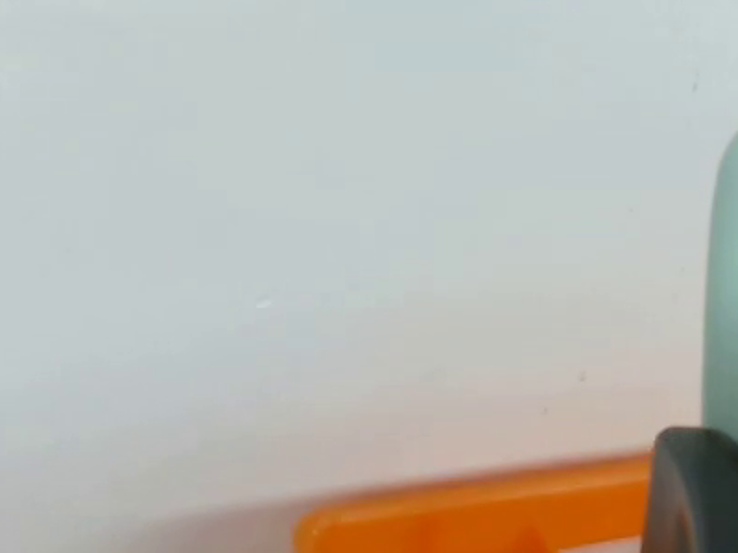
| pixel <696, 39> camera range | 0.31 metres |
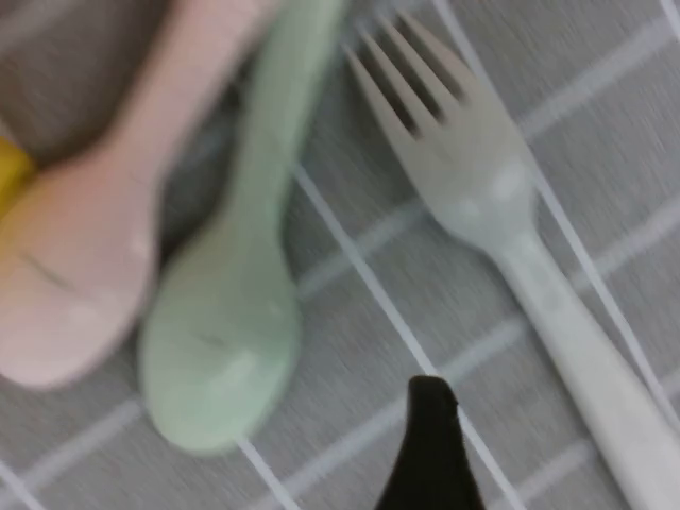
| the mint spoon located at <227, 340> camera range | 0.15 metres |
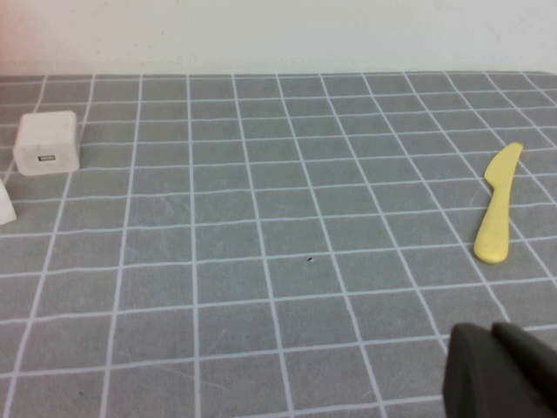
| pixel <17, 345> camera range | 0.35 metres |
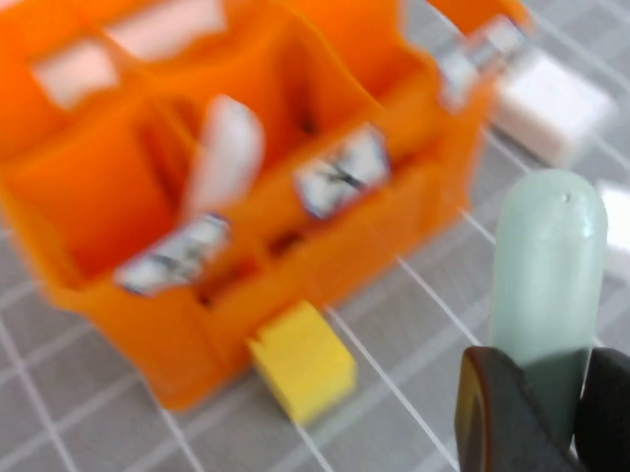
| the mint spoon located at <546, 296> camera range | 0.10 metres |
